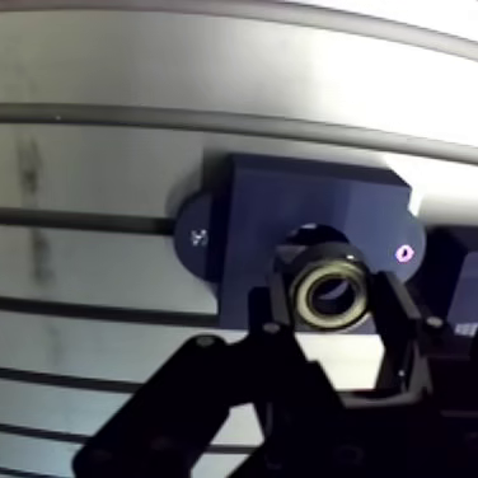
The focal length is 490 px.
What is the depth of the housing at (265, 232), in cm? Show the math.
Real span ≈ 10.6 cm
Edge pixels: (178, 258), (411, 189)
Span in the image = √((411 - 178)² + (258 - 189)²) = 243 px
Distance = focal length · real span / span in the image = 490 · 10.6 / 243 = 21.4 cm
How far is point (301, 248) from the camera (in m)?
0.190
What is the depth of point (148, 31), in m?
0.183
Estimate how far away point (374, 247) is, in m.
0.206
